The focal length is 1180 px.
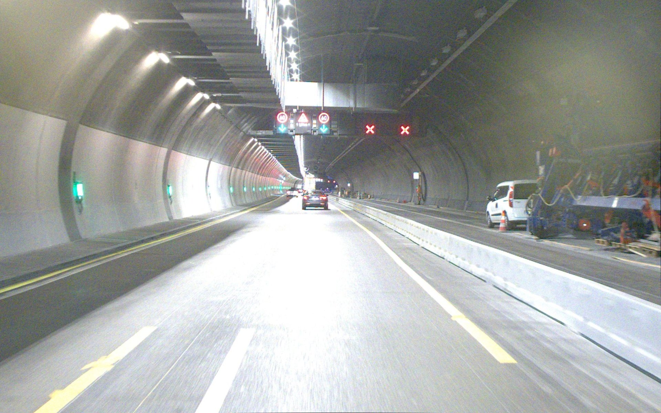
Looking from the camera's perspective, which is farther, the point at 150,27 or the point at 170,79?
the point at 170,79

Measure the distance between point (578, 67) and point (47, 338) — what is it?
30.5 meters

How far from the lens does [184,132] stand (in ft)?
160

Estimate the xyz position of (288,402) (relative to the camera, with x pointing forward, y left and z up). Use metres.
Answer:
(8.40, 0.28, -1.41)

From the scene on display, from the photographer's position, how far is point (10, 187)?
2377 centimetres

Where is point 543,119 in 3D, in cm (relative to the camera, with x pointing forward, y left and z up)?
(5096, -928, 355)

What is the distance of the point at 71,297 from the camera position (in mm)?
16117

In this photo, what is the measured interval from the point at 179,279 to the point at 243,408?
454 inches

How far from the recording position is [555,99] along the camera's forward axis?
1814 inches

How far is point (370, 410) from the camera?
26.7 feet

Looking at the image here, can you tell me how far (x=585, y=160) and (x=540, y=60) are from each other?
687 cm

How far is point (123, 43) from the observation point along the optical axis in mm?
28691

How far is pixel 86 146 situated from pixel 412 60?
30.2 metres

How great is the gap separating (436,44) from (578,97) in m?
13.9

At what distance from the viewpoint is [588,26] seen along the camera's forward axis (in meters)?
34.4

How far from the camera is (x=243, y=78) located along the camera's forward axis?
4258 centimetres

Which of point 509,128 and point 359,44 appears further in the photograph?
point 509,128

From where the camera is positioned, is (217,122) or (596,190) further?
(217,122)

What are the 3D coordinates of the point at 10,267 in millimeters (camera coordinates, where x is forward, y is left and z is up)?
(20308, 5479, -1116)

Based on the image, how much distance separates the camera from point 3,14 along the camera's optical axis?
19821mm

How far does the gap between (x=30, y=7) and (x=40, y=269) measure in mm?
4596

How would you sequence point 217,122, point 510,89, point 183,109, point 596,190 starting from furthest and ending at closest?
point 217,122 → point 510,89 → point 183,109 → point 596,190

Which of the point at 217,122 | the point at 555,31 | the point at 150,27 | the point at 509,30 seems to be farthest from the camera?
the point at 217,122
